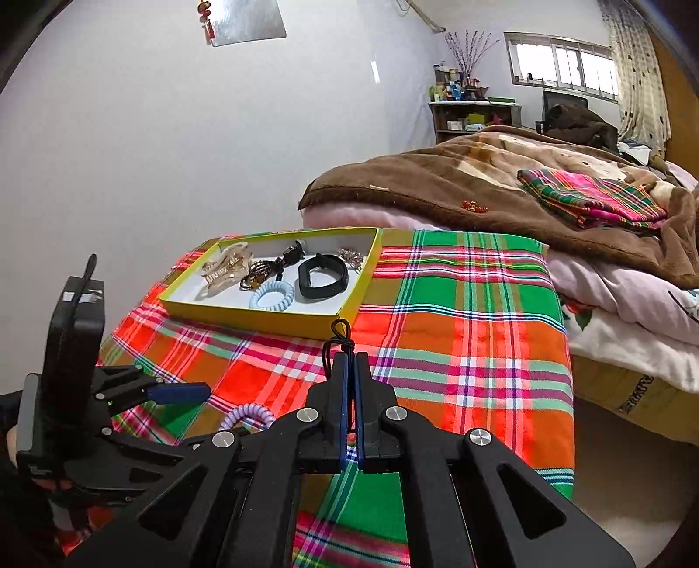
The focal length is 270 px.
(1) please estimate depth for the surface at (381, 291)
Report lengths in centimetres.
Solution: I'd say 27.1 cm.
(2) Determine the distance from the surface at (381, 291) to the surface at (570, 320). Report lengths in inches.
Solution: Around 12.0 in.
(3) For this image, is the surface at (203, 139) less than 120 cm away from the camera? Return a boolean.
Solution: true
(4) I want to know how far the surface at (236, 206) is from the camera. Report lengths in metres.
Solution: Somewhere near 1.030 m.
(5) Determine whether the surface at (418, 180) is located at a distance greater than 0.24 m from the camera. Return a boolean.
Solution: true
